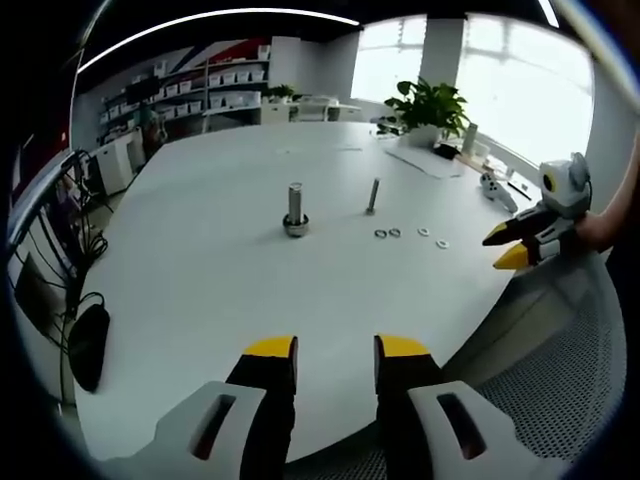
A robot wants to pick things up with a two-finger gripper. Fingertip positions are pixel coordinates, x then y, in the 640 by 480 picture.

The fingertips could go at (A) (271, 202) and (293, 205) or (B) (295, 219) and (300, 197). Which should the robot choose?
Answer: B

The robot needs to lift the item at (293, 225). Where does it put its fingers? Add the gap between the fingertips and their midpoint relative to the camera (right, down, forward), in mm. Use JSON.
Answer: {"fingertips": [[276, 206], [315, 210]], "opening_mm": 52, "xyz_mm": [-48, -44, 266]}

